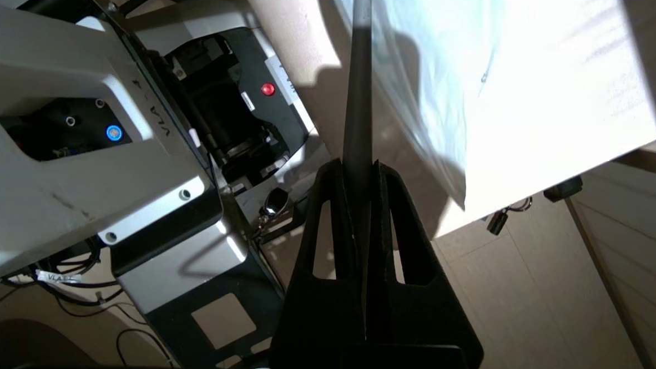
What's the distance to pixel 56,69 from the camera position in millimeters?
246
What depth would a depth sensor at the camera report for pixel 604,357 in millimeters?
1118
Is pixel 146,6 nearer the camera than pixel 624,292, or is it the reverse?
pixel 146,6
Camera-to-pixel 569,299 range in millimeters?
1080
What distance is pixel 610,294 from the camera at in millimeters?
1065
